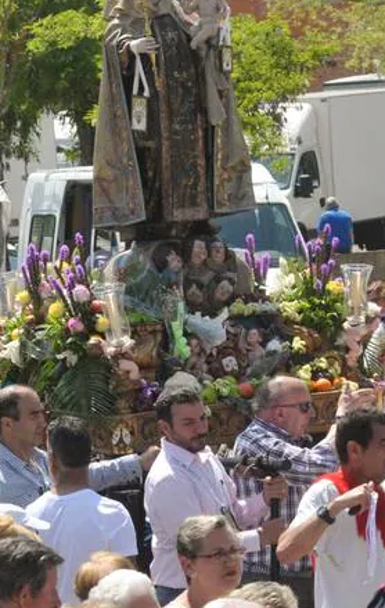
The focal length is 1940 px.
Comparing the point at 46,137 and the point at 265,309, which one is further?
the point at 46,137

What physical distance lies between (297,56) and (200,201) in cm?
1864

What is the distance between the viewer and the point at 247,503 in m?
8.75

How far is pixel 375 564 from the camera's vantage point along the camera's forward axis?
24.3ft

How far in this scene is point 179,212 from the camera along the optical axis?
13.4 m

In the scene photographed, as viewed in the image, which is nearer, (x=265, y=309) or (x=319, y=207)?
(x=265, y=309)

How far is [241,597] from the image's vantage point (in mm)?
5569

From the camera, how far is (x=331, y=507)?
7.24 meters

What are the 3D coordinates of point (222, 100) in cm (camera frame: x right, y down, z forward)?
(21, -141, 1352)

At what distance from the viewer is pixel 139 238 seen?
1346cm

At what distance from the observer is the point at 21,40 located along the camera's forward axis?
35.6 metres

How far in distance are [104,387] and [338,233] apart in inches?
490

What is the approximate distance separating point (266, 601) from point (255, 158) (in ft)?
80.9

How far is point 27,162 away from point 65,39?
424cm

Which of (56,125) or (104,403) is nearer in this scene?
(104,403)

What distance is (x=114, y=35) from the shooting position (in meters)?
13.1

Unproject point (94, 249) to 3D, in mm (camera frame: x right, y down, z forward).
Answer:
(-907, -501, 18128)

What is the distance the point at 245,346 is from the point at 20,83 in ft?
75.7

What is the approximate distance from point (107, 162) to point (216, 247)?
935 mm

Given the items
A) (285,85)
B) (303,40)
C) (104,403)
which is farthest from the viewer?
(303,40)

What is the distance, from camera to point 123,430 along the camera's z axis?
1162 centimetres

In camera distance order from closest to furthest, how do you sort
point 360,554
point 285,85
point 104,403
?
1. point 360,554
2. point 104,403
3. point 285,85

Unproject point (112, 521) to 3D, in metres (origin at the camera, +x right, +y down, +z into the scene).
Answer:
(-0.32, 0.87, 7.72)
